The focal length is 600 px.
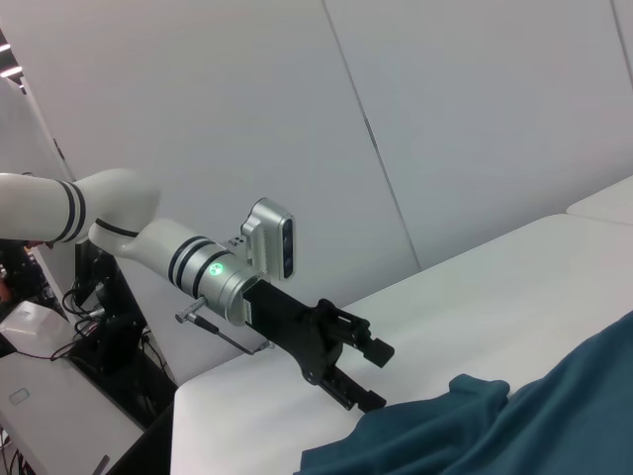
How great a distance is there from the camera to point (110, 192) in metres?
0.61

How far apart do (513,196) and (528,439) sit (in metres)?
0.58

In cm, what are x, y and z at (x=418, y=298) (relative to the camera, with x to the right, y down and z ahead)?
(12.2, 7.4, 75.9)

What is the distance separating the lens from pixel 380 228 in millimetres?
893

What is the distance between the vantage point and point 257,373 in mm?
744

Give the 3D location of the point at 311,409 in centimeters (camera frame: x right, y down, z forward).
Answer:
(-1.1, 17.0, 60.3)

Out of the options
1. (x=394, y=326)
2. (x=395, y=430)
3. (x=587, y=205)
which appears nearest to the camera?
(x=395, y=430)

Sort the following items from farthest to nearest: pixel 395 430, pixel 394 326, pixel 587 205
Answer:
pixel 587 205 → pixel 394 326 → pixel 395 430

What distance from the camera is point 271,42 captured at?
821 mm

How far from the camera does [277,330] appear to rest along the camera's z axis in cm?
54.2

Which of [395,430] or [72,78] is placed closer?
[395,430]

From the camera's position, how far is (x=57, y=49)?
75.9cm

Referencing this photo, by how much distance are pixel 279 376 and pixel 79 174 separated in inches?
14.62

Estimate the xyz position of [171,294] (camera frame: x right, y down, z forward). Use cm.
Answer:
(-20.6, 7.4, 82.2)

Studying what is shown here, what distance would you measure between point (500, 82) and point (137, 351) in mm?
1329

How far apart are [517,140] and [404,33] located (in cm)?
23.4

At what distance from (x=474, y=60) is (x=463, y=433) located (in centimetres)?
59.7

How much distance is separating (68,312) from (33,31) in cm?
112.9

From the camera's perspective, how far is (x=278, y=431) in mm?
586

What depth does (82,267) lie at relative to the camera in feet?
5.46

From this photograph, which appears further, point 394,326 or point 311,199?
point 311,199

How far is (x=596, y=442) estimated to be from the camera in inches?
14.62

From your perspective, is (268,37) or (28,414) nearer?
(268,37)
